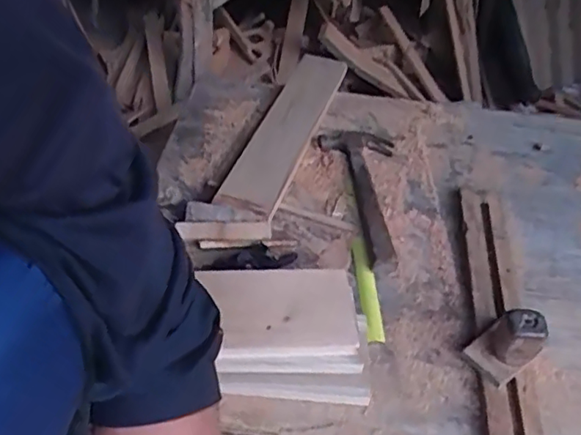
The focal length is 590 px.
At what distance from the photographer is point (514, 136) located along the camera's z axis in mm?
997

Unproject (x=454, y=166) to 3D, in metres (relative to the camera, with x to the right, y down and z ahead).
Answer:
(0.256, -0.080, 0.929)

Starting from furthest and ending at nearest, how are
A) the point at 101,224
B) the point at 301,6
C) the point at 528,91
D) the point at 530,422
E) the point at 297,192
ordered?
the point at 301,6
the point at 528,91
the point at 297,192
the point at 530,422
the point at 101,224

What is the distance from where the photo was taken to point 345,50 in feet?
8.54

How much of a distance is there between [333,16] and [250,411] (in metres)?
2.26

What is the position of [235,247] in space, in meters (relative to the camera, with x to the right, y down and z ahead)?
(-0.071, 0.039, 0.749)

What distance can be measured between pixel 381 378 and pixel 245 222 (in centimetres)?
26.7

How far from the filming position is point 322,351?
2.014 ft

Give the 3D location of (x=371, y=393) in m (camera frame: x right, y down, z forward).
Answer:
(0.085, 0.185, 0.620)

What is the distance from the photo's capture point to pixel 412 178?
35.54 inches

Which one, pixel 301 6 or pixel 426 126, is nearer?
pixel 426 126

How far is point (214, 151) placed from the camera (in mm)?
930

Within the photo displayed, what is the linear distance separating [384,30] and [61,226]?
8.903ft

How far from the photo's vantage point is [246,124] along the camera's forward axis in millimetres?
1011

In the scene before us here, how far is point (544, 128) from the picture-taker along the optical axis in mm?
956

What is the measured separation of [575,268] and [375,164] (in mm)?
324

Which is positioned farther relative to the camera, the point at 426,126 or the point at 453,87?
the point at 453,87

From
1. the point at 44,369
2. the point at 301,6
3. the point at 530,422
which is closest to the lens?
the point at 44,369

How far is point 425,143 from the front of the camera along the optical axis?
0.98 meters

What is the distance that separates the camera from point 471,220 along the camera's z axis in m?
0.81

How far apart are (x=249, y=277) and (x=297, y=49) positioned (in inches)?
92.69

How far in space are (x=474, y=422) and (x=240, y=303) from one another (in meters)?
0.27

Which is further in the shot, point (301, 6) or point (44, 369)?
point (301, 6)
